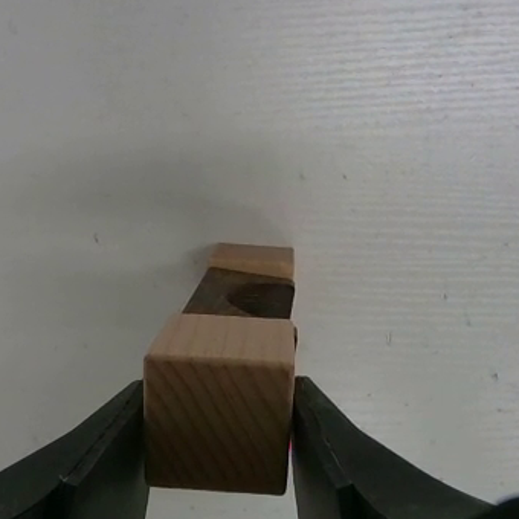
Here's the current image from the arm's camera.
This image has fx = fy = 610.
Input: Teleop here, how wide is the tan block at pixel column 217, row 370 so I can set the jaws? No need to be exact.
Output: 3 cm, roughly.
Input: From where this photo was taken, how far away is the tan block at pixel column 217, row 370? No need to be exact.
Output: Roughly 12 cm from the viewpoint.
